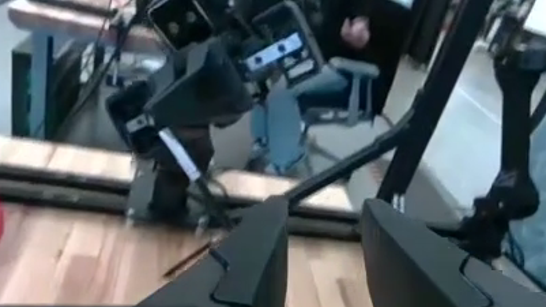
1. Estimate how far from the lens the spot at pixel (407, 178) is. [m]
0.724m
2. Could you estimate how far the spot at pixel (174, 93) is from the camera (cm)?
29.7cm
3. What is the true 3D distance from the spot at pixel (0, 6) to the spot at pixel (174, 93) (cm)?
455.8cm
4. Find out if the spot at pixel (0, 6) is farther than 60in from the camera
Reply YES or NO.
YES
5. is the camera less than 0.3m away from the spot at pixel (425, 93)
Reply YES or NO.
NO
